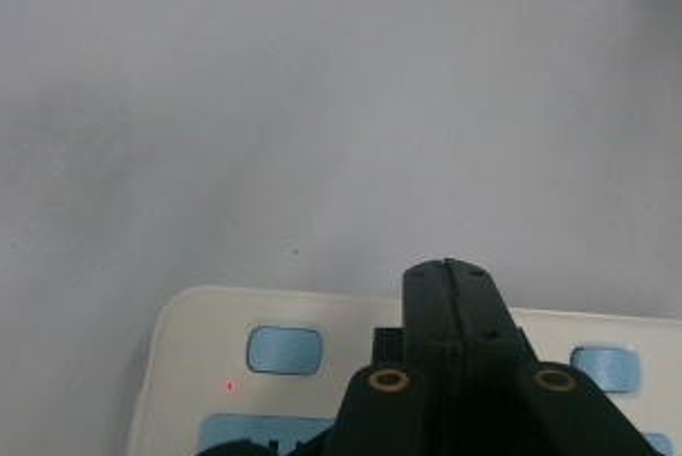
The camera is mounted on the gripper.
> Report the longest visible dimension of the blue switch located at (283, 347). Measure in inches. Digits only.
0.7
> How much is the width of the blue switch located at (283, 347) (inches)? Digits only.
0.4
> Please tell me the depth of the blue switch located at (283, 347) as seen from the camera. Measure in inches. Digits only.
4.8
